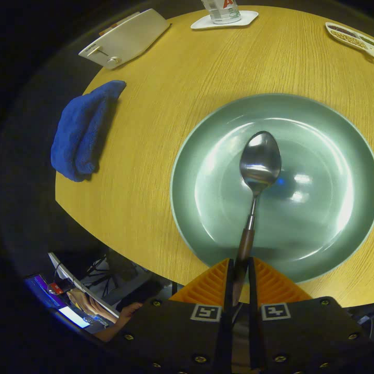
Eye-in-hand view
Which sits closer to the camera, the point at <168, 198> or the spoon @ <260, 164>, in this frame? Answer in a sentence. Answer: Between the point at <168, 198> and the spoon @ <260, 164>, the lens is nearest to the spoon @ <260, 164>.
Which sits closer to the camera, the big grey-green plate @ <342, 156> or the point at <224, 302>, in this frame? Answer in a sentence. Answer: Between the big grey-green plate @ <342, 156> and the point at <224, 302>, the lens is nearest to the point at <224, 302>.
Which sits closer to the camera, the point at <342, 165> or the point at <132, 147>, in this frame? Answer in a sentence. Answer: Between the point at <342, 165> and the point at <132, 147>, the lens is nearest to the point at <342, 165>.
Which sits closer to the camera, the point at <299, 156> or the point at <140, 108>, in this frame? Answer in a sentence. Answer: Between the point at <299, 156> and the point at <140, 108>, the lens is nearest to the point at <299, 156>.
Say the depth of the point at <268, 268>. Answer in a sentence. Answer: Looking through the camera, the point at <268, 268> is about 10.5 cm away.
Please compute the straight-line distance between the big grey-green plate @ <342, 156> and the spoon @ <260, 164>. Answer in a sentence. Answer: In the real scene, the big grey-green plate @ <342, 156> and the spoon @ <260, 164> are separated by 9.0 cm, point to point.
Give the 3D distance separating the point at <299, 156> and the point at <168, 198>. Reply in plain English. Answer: Straight-line distance, the point at <299, 156> to the point at <168, 198>: 16.2 cm.
